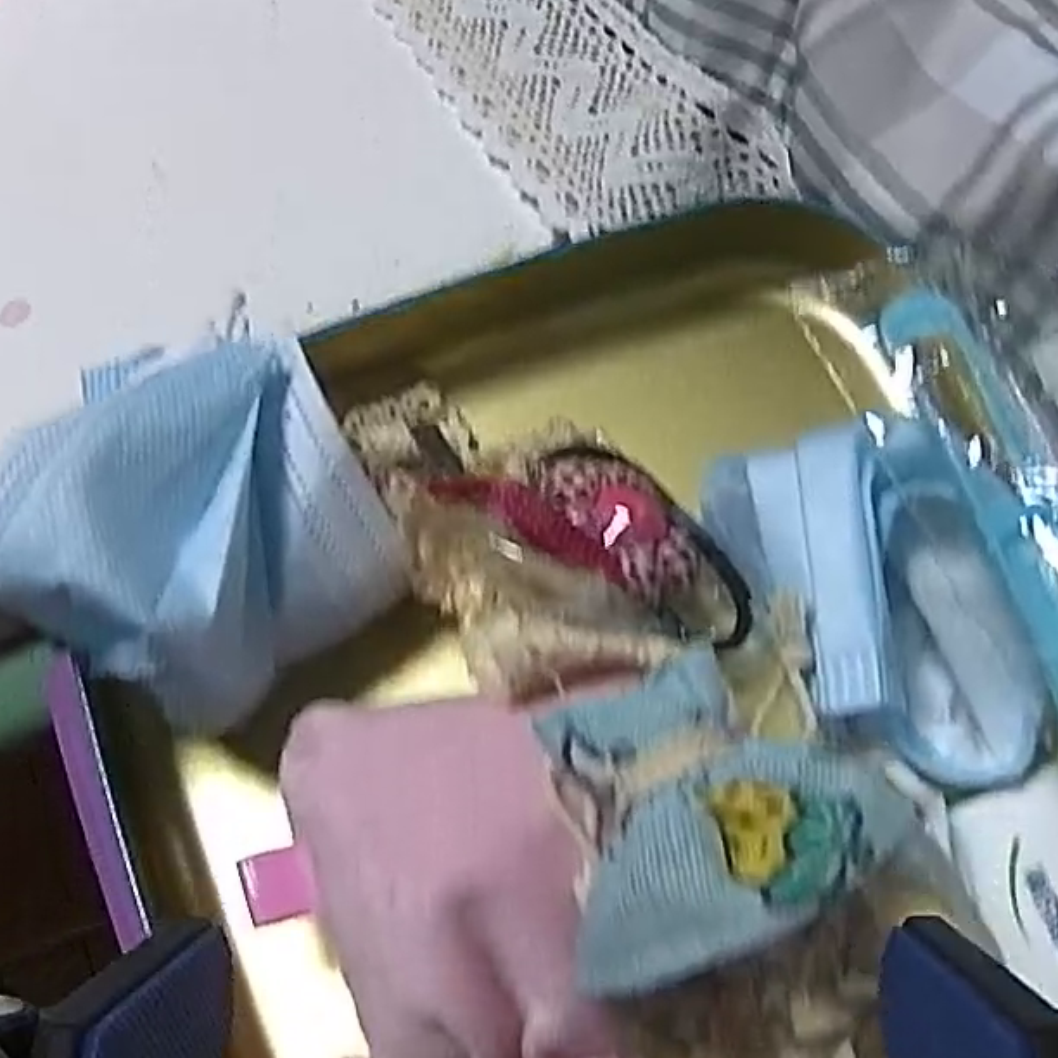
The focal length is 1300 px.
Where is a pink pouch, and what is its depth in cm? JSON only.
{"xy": [460, 915], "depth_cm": 20.6}
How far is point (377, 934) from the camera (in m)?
0.210
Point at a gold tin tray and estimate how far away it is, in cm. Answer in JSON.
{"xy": [607, 258], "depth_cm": 29.1}
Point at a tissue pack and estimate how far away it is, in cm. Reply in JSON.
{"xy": [1048, 898], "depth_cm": 22.8}
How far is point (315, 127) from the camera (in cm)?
36.7
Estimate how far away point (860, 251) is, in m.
0.282
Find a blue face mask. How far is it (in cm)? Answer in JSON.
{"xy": [184, 552], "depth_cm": 23.0}
